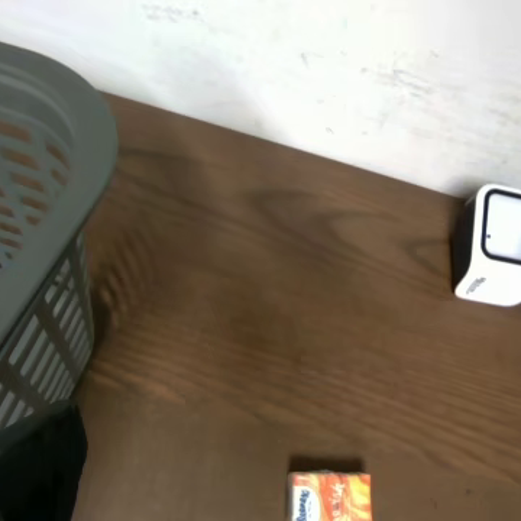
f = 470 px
**Which ways, and how much each, should the gripper shift so its fingertips land on the orange box near column 332, row 497? In centimetres, please.**
2.4 cm right; 28.9 cm down; 20.3 cm forward.

